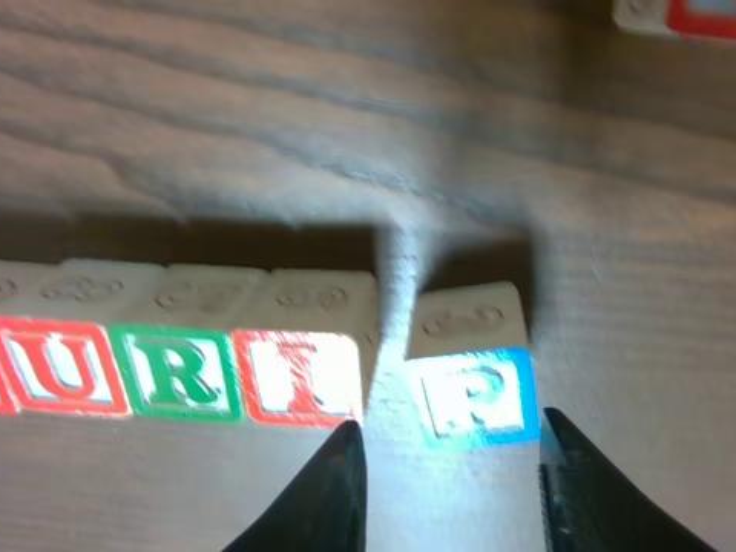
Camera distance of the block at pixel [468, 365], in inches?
4.6 in

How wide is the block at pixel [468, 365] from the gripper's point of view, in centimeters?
2.8 cm

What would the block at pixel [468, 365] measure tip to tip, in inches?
1.6 in

